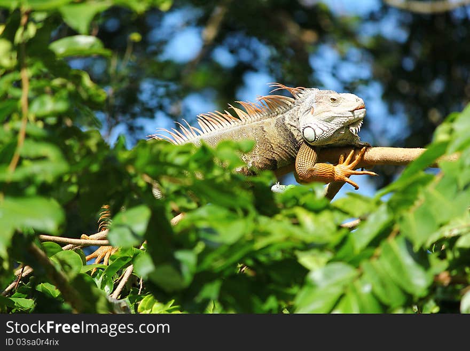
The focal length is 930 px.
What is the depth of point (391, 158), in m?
1.265
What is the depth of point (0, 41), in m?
0.876
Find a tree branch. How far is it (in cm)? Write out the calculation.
Position in the image: (372, 157)
Endpoints: (274, 172), (459, 154)
Apparent size = sqrt((459 - 274)^2 + (172 - 154)^2) = 186 px
Physical size: about 26.0 cm
Depth = focal length * physical size / apparent size = 930 * 26.0 / 186 = 130.0 cm
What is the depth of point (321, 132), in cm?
142.8
